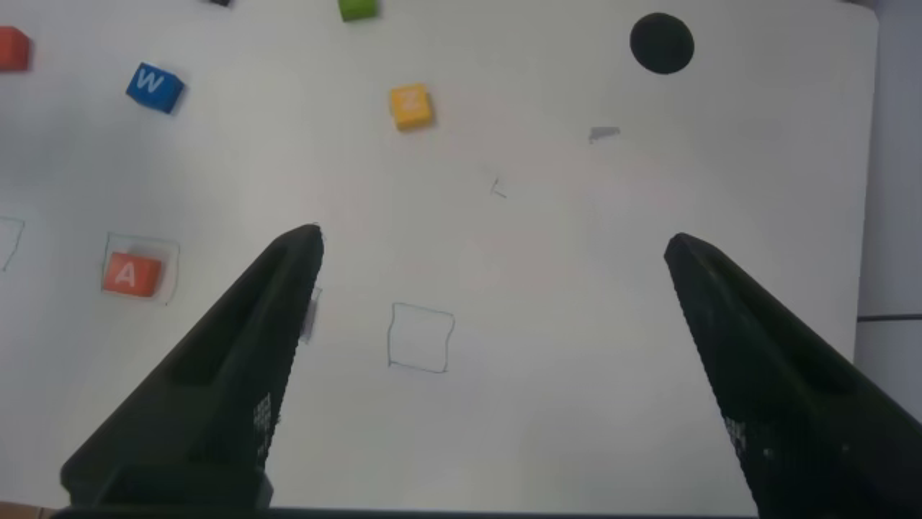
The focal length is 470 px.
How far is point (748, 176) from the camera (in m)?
0.41
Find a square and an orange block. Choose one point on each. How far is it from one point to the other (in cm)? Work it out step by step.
Square: at (421, 329), depth ≈ 37.4 cm
Orange block: at (133, 273), depth ≈ 35.1 cm
Difference in the image plane ≈ 22.1 cm
Depth difference = 37.4 − 35.1 = 2.3 cm
Straight-line distance = √(difference in the image plane² + depth difference²) = √(22.1² + 2.3²) = 22.2 cm
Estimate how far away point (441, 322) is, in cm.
37.5
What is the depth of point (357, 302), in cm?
37.3
